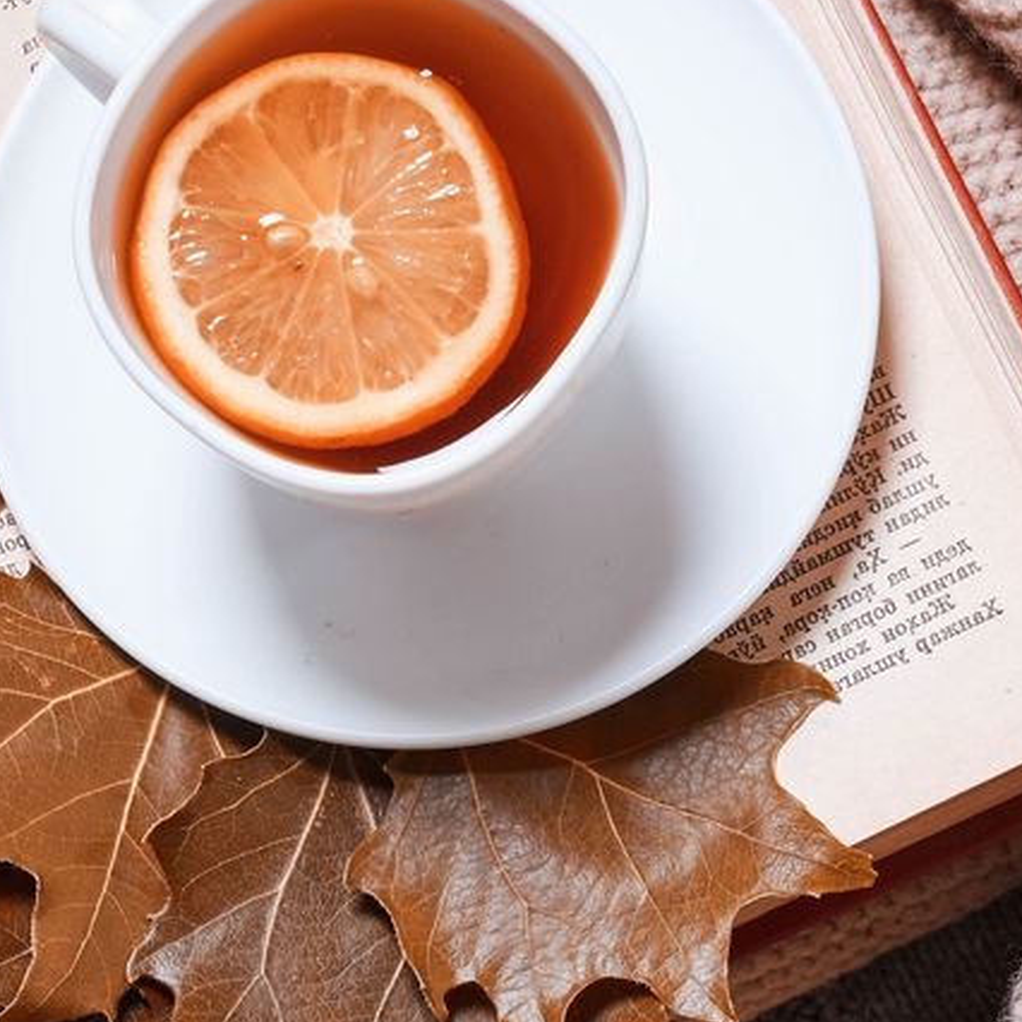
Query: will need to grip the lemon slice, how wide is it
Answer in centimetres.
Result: 6.3
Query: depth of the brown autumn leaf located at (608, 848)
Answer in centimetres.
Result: 50.0
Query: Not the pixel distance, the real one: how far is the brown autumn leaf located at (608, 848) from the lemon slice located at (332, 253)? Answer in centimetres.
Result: 10.9
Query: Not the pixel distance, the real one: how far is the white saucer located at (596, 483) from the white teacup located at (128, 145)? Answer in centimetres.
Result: 9.8
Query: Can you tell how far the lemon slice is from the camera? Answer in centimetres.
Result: 47.6
